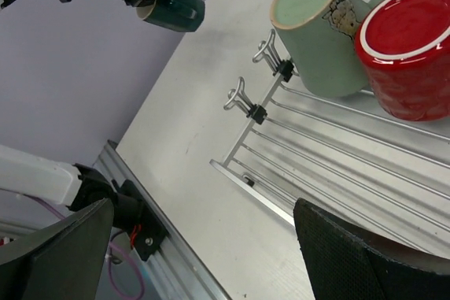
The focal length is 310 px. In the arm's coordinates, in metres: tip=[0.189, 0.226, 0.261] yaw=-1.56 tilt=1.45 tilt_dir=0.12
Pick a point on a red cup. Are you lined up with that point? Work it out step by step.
Red cup: at (407, 42)
Where the gripper would land, going straight down: (373, 268)
Offset right in the picture ≈ 0.101 m
Offset up in the picture ≈ 0.133 m
Picture right, in the arm's axes = (cos(yaw), sin(yaw)) = (cos(-1.56), sin(-1.56)) = (0.011, -1.000)
Picture up, in the arm's axes = (-sin(yaw), cos(yaw)) = (1.000, 0.011)
Move = offset right * picture right + offset up * picture up = 0.101 * (0.011, -1.000) + 0.133 * (1.000, 0.011) = (0.134, -0.100) m
New position = tip + move = (0.189, 0.226) + (0.134, -0.100) = (0.323, 0.126) m
Length of the move = sqrt(0.134^2 + (-0.100)^2) = 0.167 m
Lined up (within 0.02 m)? 0.167 >= 0.02, so no
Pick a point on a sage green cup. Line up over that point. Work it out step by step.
Sage green cup: at (316, 29)
Where the gripper would land, going straight down: (373, 268)
Offset right in the picture ≈ 0.045 m (as if seen from straight overhead; perspective puts the point's pixel left of the landing spot)
Offset up in the picture ≈ 0.186 m
Picture right, in the arm's axes = (cos(yaw), sin(yaw)) = (cos(-1.56), sin(-1.56)) = (0.011, -1.000)
Picture up, in the arm's axes = (-sin(yaw), cos(yaw)) = (1.000, 0.011)
Move = offset right * picture right + offset up * picture up = 0.045 * (0.011, -1.000) + 0.186 * (1.000, 0.011) = (0.186, -0.043) m
New position = tip + move = (0.189, 0.226) + (0.186, -0.043) = (0.375, 0.183) m
Length of the move = sqrt(0.186^2 + (-0.043)^2) = 0.191 m
Lined up before moving (within 0.02 m)? 0.191 >= 0.02, so no
